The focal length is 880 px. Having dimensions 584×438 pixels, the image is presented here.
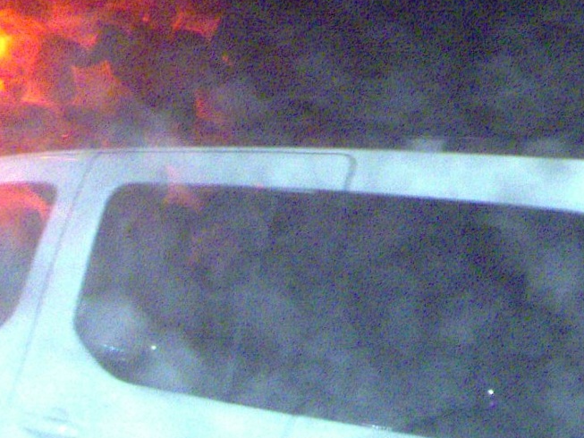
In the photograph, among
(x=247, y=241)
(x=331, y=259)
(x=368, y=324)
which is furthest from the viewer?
(x=247, y=241)

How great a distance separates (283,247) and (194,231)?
28 centimetres

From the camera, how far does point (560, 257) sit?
1685 mm

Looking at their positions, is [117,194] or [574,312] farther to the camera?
[117,194]

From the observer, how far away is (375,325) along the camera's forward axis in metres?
1.93

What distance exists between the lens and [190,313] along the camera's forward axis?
2.31 metres

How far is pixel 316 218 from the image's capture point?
6.83ft

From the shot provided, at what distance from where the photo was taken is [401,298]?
1860 millimetres

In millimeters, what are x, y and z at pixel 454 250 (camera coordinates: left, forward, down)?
(-339, 1813, 64)

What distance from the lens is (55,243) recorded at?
2.57 metres

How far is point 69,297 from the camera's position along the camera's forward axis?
8.13 ft

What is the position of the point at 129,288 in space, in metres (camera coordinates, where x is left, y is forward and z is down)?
(0.41, 2.38, 0.18)

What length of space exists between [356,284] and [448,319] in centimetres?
21

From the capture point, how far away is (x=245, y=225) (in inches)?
86.9

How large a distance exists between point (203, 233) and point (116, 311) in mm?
278

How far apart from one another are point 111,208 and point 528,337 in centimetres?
130

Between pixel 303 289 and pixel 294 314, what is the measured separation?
0.08 meters

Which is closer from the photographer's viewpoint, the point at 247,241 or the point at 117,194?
the point at 247,241

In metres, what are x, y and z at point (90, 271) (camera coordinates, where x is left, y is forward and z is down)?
(0.53, 2.50, 0.14)

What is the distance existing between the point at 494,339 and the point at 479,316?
0.06 metres

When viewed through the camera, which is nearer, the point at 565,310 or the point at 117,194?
the point at 565,310

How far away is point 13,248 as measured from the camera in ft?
8.95

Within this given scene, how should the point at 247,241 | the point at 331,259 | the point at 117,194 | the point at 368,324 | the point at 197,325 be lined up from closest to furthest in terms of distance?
1. the point at 368,324
2. the point at 331,259
3. the point at 247,241
4. the point at 197,325
5. the point at 117,194
